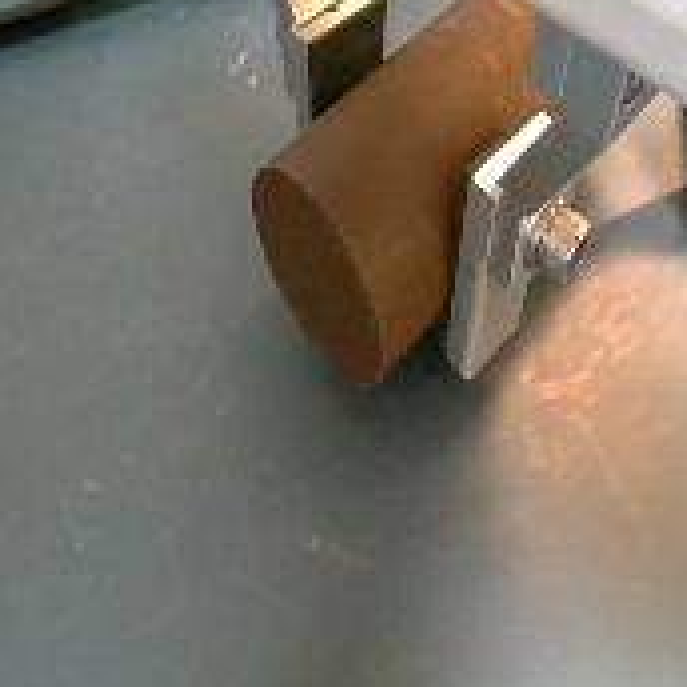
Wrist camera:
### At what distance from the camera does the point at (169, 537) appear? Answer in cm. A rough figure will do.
14

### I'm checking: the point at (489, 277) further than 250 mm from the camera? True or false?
False

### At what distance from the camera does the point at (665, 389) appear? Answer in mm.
146

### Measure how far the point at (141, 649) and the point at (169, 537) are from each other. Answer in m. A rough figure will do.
0.02

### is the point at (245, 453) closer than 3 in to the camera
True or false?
False

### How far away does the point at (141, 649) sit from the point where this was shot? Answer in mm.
125

